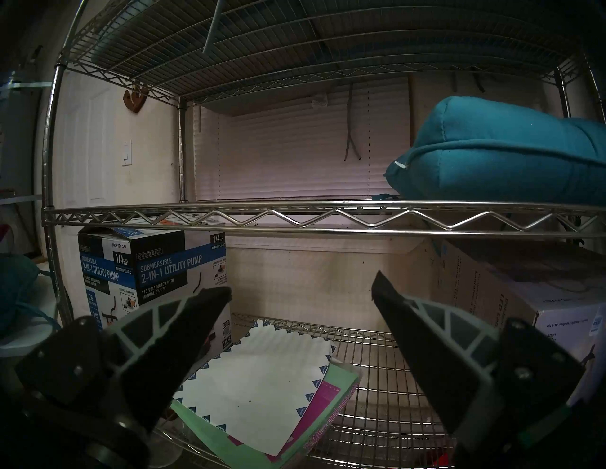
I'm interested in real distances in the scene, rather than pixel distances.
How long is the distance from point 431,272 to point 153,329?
0.724 m

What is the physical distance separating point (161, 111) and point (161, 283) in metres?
0.813

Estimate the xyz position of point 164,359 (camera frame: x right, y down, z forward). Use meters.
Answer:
(-0.042, 0.041, 0.064)

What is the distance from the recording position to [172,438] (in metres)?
0.319

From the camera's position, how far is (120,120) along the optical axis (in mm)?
939

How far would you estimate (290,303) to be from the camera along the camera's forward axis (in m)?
0.799

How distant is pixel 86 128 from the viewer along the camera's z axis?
1076mm

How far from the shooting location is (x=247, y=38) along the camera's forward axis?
1.437ft

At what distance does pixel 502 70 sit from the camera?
46.6 centimetres

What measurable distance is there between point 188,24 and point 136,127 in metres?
0.736

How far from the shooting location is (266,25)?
0.401 meters

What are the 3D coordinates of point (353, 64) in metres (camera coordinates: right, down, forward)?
(0.142, -0.429, 0.554)

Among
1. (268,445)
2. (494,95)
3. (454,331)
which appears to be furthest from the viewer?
(494,95)

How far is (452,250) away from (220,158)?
858 mm

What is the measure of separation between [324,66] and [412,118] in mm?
307

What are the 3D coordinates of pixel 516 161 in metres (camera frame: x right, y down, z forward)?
(0.156, -0.048, 0.138)

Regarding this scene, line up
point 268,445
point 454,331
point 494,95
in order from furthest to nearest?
point 494,95 → point 268,445 → point 454,331

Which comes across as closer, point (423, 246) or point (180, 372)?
point (180, 372)

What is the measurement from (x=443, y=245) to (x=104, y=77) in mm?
975

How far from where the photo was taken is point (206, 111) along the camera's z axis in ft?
2.951

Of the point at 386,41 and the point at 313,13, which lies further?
the point at 386,41

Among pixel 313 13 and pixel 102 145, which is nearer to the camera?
pixel 313 13

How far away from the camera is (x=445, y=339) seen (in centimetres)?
6.3
